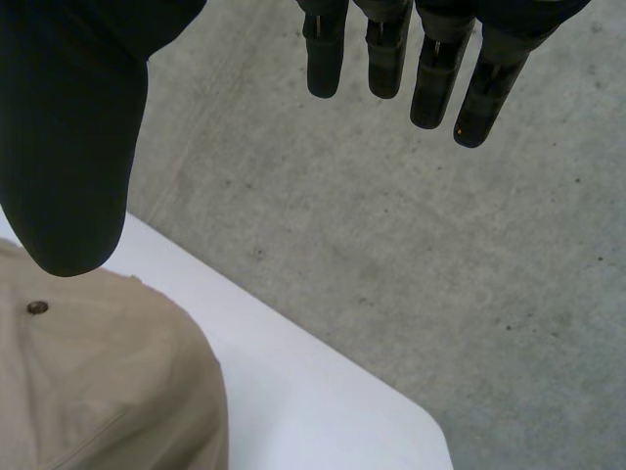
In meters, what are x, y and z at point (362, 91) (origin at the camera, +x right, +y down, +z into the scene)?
(0.085, -0.225, 0.619)

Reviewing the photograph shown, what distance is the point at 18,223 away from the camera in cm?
21.2

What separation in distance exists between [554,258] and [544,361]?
0.588ft

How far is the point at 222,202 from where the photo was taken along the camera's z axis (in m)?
0.687

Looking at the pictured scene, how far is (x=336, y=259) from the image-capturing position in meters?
0.673

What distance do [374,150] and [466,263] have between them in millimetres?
243

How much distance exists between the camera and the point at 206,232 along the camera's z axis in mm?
700

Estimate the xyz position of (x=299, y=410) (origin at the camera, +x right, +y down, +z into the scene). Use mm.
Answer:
(-14, 252, 541)

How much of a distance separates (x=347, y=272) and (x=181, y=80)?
0.439m

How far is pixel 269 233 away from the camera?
2.242ft

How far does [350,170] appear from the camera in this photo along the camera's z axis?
644 millimetres

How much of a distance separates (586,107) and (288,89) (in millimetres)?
458

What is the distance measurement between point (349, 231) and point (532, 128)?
32.6cm

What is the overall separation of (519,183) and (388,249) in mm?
230

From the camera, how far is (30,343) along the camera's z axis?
0.997ft

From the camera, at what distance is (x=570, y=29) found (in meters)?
0.558

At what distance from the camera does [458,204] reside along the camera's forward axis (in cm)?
62.6

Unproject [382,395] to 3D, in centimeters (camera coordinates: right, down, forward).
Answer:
(12.6, 28.1, 66.2)
